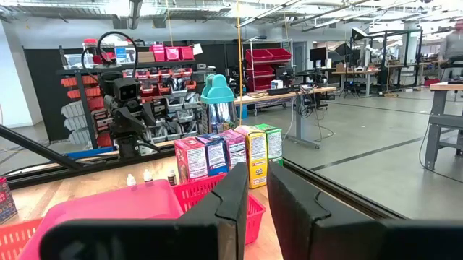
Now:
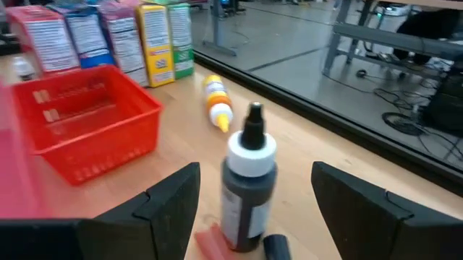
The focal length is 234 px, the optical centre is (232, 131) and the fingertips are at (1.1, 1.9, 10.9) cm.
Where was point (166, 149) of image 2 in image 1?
[263, 242]
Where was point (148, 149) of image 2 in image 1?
[252, 240]
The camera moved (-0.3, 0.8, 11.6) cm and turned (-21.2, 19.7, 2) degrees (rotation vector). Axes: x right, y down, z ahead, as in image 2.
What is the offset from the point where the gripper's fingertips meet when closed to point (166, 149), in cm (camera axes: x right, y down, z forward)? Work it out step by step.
Same point in image 1: (263, 242)
Lens distortion: small
Without the rotation = (263, 242) rotated by (21.2, -19.7, -2) degrees = (184, 148)
Parallax in x = 184 - 166 = 18 px
Pixels from centre = 184 - 232 = -48 px
Depth = (focal length · move right - pixels from centre · move ahead) / parallax = (234 · (-0.3) - (-48) · 11.6) / 18 = (-70.2 - (-556.8)) / 18 = 486.6 / 18 = 27.0 cm
Right of the camera = (x - centre x) · depth / focal length = (166 - 232) · 27.0 / 234 = -7.6 cm
Down from the camera = (y - centre y) · depth / focal length = (149 - 131) · 27.0 / 234 = 2.1 cm
Offset = (right, down, depth) - fingertips = (-7.6, 2.1, 27.0) - (1.1, 1.9, 10.9) = (-8.7, 0.2, 16.1) cm
Between the fingers? no
